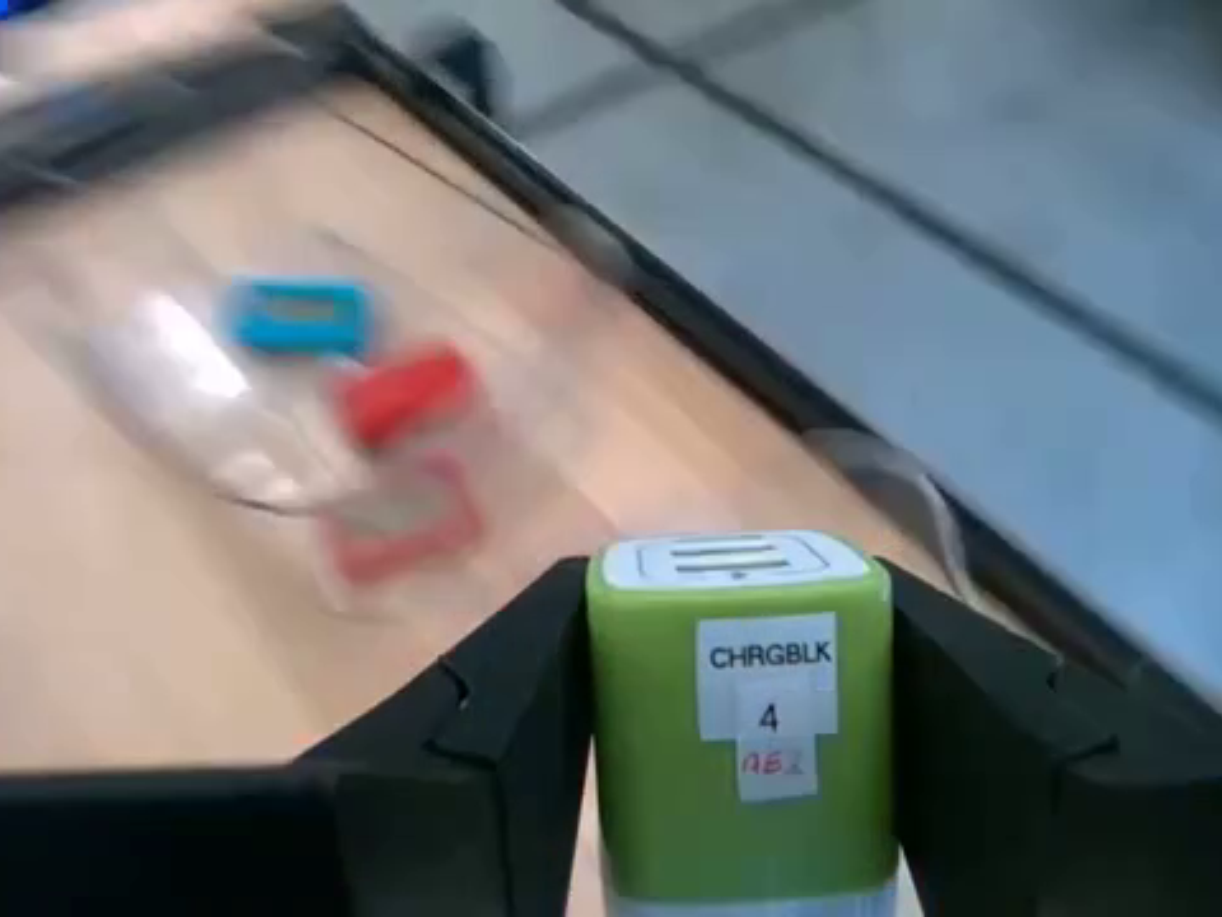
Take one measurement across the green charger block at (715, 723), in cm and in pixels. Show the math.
True size ≈ 3.0 cm
Endpoints: (595, 725), (888, 722)
Apparent size = √((888 − 595)² + (725 − 722)²) = 293 px
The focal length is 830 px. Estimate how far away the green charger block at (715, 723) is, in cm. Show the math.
Depth = focal length × true size / apparent size = 830 × 3.0 / 293 = 8.5 cm
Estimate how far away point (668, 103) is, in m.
2.10
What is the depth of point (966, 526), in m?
0.37
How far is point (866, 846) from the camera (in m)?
0.08
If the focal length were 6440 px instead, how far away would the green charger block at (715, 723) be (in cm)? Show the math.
Depth = focal length × true size / apparent size = 6440 × 3.0 / 293 = 65.9 cm
